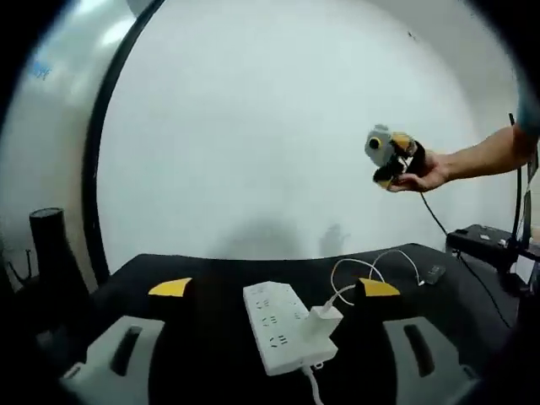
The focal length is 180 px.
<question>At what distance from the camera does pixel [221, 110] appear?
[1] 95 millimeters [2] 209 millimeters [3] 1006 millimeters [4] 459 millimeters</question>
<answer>[4]</answer>
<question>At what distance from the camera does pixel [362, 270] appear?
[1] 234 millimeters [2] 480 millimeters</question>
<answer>[2]</answer>
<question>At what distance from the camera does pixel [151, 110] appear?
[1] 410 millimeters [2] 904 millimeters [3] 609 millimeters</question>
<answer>[1]</answer>
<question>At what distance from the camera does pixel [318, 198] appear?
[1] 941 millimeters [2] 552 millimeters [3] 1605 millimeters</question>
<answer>[2]</answer>
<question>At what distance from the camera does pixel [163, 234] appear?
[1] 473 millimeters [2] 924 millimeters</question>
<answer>[1]</answer>
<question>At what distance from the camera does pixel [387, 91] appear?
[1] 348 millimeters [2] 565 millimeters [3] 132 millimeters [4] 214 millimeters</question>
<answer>[2]</answer>
